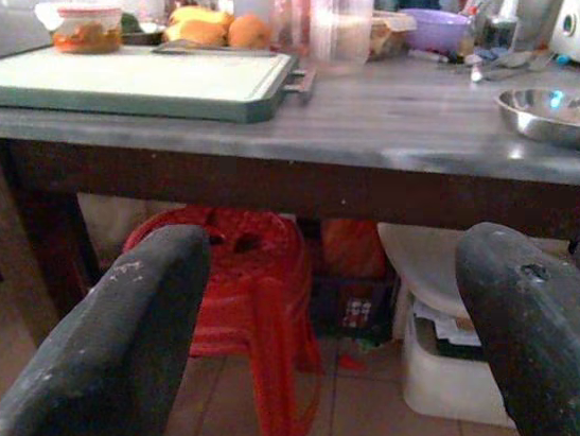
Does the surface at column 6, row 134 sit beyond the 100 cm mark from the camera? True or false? false
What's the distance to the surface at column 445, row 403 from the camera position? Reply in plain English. 88.4 cm or so.
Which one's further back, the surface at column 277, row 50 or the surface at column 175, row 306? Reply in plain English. The surface at column 277, row 50 sits farther back.
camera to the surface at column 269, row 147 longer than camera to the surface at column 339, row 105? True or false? false
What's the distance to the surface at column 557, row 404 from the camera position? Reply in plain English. Maybe 6.1 cm.
